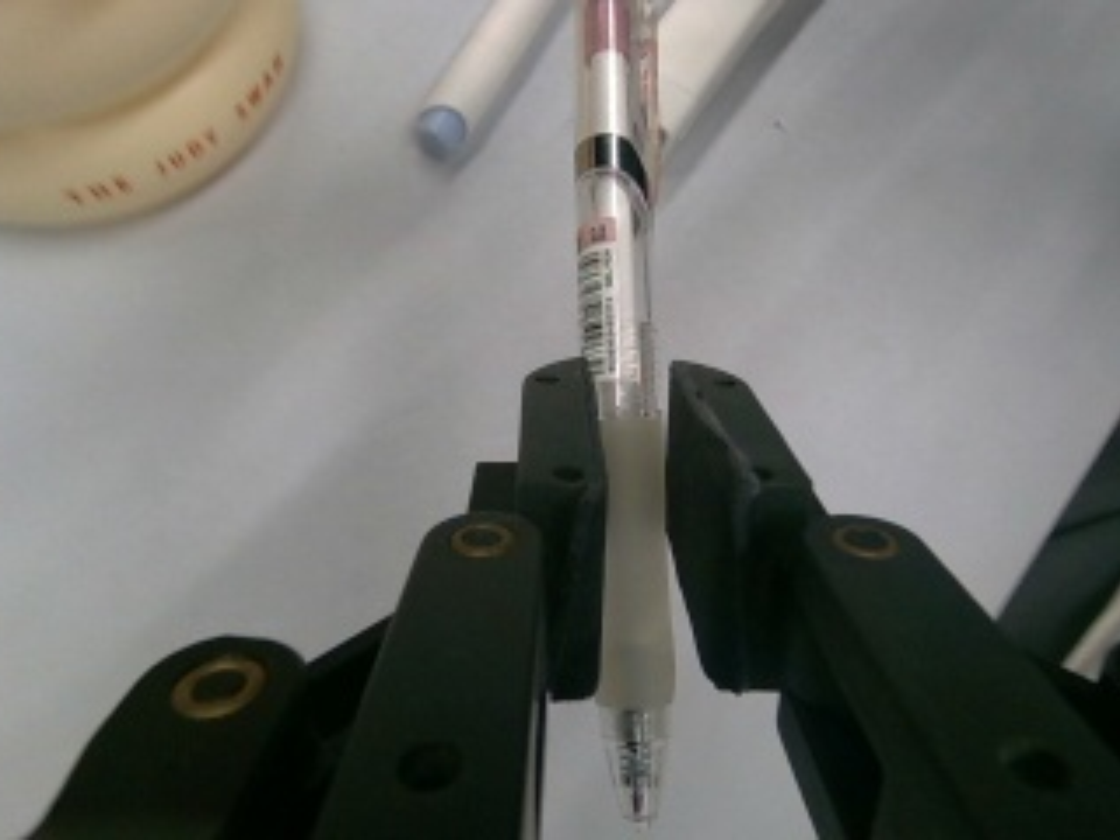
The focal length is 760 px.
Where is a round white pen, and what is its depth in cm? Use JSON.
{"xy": [488, 61], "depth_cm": 18.3}
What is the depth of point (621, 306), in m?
0.095
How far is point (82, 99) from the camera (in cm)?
12.8
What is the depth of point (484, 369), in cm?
17.6
